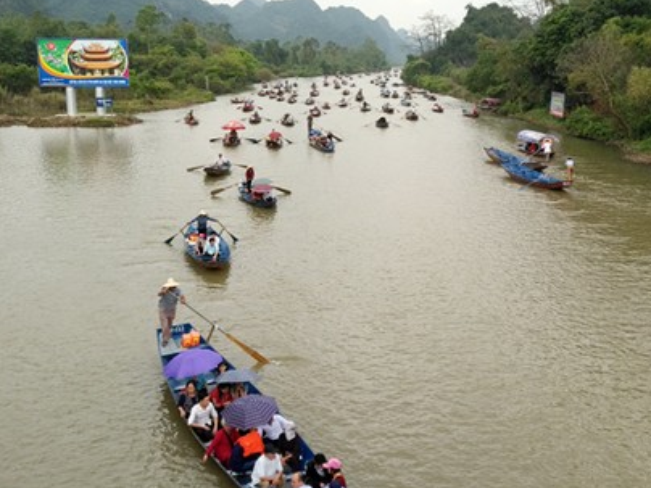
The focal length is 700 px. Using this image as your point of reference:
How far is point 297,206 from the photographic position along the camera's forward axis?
29.2 metres

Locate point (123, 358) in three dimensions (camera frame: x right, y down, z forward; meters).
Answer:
(-4.32, 2.45, 15.40)

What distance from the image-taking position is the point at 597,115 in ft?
157

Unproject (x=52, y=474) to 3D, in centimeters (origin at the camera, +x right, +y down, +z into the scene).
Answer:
(-434, 368, 1155)

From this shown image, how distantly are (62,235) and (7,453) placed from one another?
13392 mm

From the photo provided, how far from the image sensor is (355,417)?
1306 centimetres

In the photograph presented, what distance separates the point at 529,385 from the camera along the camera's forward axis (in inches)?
561

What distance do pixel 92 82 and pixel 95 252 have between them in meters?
34.4

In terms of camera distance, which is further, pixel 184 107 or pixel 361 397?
pixel 184 107

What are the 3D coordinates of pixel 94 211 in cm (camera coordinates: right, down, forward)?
(-890, -125, 2779)

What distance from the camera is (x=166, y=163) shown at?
38.9 metres

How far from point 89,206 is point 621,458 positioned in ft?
74.5

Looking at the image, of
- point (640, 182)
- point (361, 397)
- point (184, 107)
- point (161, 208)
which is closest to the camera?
point (361, 397)

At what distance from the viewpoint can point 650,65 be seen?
42309 mm

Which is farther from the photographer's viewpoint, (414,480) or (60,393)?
(60,393)

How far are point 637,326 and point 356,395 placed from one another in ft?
25.7

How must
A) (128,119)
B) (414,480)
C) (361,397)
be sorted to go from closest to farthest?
(414,480), (361,397), (128,119)

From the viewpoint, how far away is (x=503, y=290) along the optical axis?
64.2 ft

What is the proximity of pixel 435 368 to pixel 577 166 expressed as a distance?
2699cm

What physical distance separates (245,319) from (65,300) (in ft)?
16.0

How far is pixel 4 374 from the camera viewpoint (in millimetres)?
14753

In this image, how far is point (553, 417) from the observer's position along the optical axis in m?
13.0

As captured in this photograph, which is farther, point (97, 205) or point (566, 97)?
point (566, 97)
